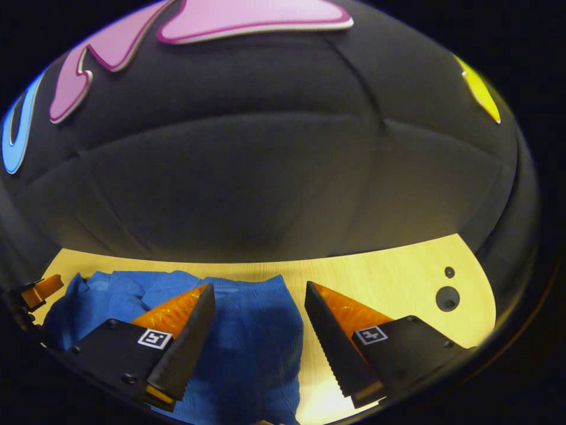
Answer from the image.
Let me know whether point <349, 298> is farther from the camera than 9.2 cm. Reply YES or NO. YES
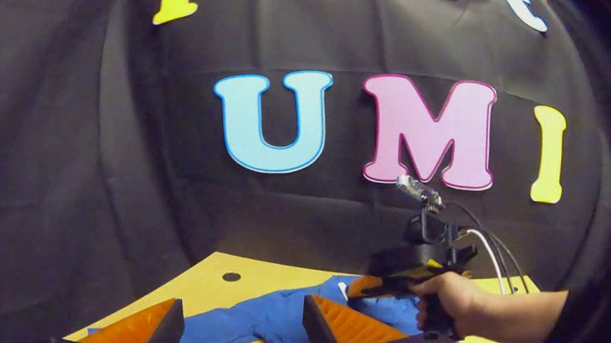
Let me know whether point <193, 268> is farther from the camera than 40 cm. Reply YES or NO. YES
